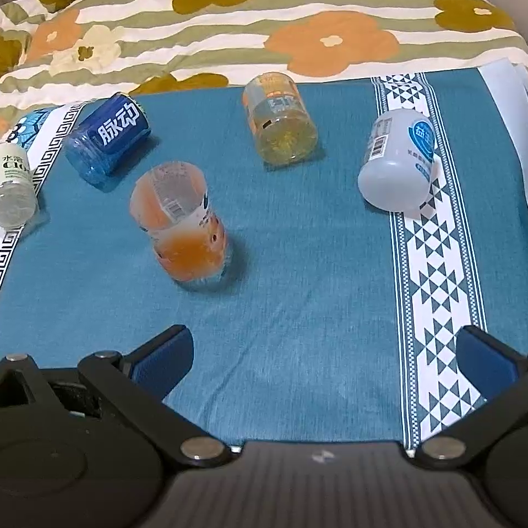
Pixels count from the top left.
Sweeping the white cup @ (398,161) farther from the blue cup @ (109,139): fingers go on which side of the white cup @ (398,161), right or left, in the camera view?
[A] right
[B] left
B
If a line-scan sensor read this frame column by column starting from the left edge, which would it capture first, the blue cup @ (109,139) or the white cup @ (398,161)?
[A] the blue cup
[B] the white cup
A
